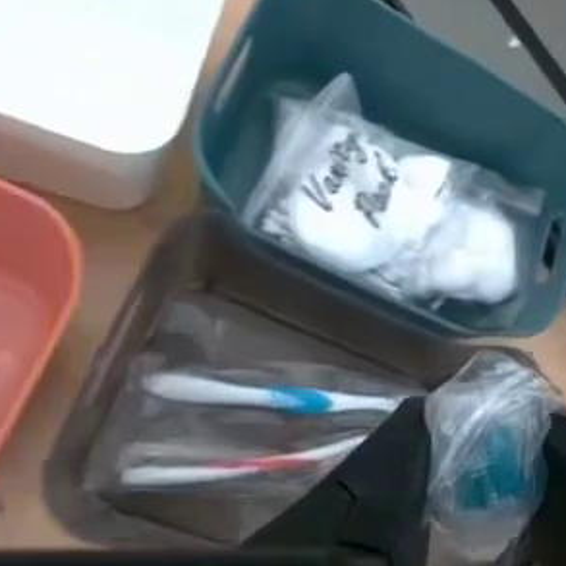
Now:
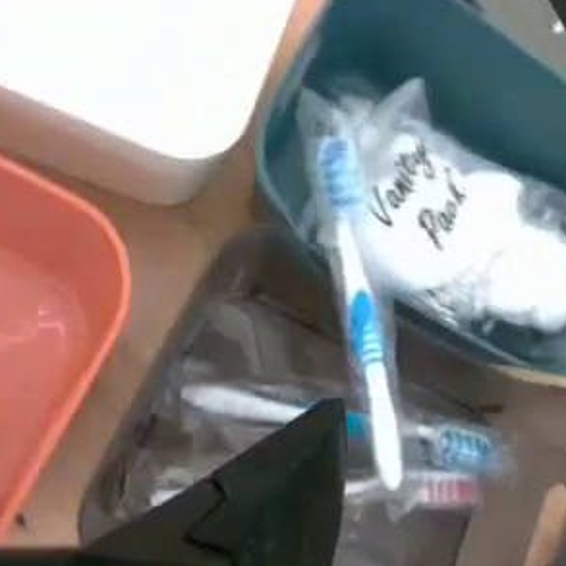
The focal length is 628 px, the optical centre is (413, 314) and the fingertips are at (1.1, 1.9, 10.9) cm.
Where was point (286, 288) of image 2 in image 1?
[237, 277]
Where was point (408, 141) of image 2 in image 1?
[341, 132]
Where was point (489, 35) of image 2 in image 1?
[410, 32]
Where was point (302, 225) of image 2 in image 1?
[247, 215]
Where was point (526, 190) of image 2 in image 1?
[456, 169]
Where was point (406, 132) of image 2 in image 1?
[341, 124]
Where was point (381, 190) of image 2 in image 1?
[318, 177]
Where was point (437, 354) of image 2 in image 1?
[390, 331]
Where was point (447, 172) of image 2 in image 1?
[377, 157]
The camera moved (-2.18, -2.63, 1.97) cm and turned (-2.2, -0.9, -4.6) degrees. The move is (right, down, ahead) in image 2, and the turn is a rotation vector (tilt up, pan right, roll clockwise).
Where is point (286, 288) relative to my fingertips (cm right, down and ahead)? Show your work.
Match in image 1: (237, 277)
Lens distortion: small
Without the rotation = (237, 277) rotated by (2.2, 0.9, 4.6) degrees = (251, 239)
Parallax in y = 239 - 288 = -49 px
Pixels from centre = 239 - 314 = -75 px
Depth = (focal length × move down - pixels from centre × move ahead) / parallax = (628 × (-2.63) - (-75) × 1.97) / (-49) = (-1651.64 - (-147.75)) / (-49) = -1503.89 / (-49) = 30.7 cm
Right of the camera = (x - centre x) × depth / focal length = (286 - 413) × 30.7 / 628 = -6.2 cm
Down from the camera = (y - centre y) × depth / focal length = (288 - 314) × 30.7 / 628 = -1.3 cm
Offset = (right, down, depth) - fingertips = (-6.2, -1.3, 30.7) - (1.1, 1.9, 10.9) = (-7.3, -3.2, 19.8) cm
Would closing now pinch that exact spot? no
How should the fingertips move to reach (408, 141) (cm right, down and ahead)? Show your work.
Match in image 1: (341, 132)
Lens distortion: small
Without the rotation = (341, 132) rotated by (2.2, 0.9, 4.6) degrees = (366, 101)
Parallax in x = 366 - 408 = -42 px
Pixels from centre = 366 - 413 = -47 px
Depth = (focal length × move right - pixels from centre × move ahead) / parallax = (628 × (-2.18) - (-47) × 1.97) / (-42) = (-1369.04 - (-92.59)) / (-42) = -1276.45 / (-42) = 30.4 cm
Right of the camera = (x - centre x) × depth / focal length = (408 - 413) × 30.4 / 628 = -0.2 cm
Down from the camera = (y - centre y) × depth / focal length = (141 - 314) × 30.4 / 628 = -8.4 cm
Offset = (right, down, depth) - fingertips = (-0.2, -8.4, 30.4) - (1.1, 1.9, 10.9) = (-1.3, -10.3, 19.5) cm
Would closing now pinch that exact spot? no
